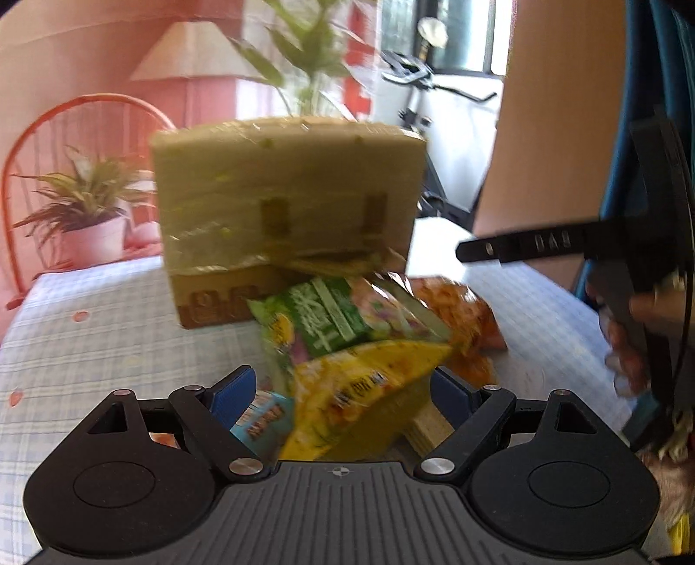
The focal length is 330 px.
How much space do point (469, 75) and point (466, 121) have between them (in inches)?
11.19

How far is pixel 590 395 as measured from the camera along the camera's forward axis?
0.970 feet

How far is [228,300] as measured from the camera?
0.35 m

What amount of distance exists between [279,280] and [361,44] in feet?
2.29

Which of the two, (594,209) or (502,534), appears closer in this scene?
(502,534)

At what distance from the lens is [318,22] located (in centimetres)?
55.4

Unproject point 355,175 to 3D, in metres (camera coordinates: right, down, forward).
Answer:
(0.015, -0.122, 0.321)

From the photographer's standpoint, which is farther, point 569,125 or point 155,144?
point 569,125

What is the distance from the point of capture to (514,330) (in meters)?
0.40

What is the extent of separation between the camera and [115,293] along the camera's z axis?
0.40m

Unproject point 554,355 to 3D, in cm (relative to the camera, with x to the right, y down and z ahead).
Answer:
(28.4, 8.2, 35.8)

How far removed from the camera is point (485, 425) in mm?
74

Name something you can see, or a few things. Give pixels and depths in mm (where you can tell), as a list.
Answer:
- box [287, 209]: 315 mm
- yellow packet [361, 387]

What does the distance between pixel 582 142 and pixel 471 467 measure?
24.68 inches

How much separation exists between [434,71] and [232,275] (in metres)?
1.93

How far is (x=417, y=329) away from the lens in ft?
0.91

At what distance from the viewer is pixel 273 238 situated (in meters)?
0.33

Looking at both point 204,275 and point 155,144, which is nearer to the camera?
point 155,144
